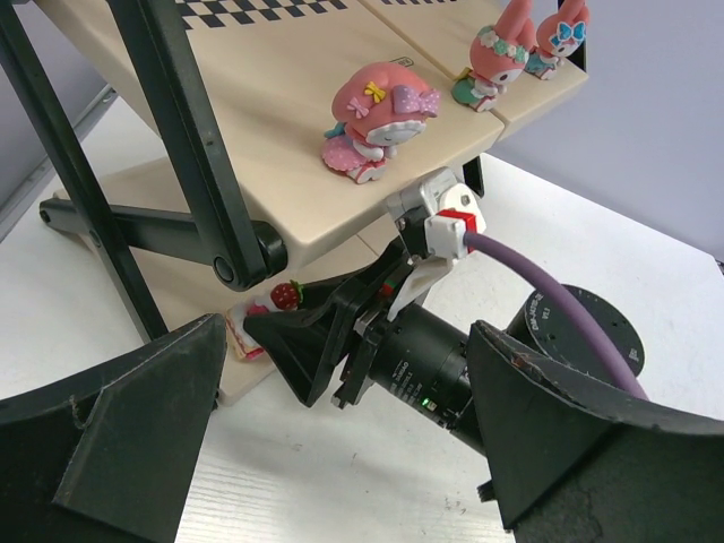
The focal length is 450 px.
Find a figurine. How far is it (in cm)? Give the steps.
Pixel: (382, 106)
Endpoints: (329, 167), (415, 74)
Size in the image = √((415 − 329)² + (167 − 74)²) = 127 px
Actual size ≈ 6.1 cm
Distance from the camera = focal length × actual size ÷ size in the image = 450 × 6.1 ÷ 127 = 21.6 cm
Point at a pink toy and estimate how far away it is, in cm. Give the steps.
Pixel: (561, 33)
Endpoints: (542, 24), (574, 51)
Size in the image = √((574 − 542)² + (51 − 24)²) = 42 px
Actual size ≈ 3.9 cm
Distance from the camera = focal length × actual size ÷ size in the image = 450 × 3.9 ÷ 42 = 41.8 cm
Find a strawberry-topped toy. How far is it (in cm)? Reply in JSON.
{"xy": [285, 296], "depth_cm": 32.0}
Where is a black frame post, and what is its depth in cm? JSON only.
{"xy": [18, 59], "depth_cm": 23.9}
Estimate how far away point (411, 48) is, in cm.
36.1
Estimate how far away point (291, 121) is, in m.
0.246
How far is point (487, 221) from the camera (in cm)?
67.2
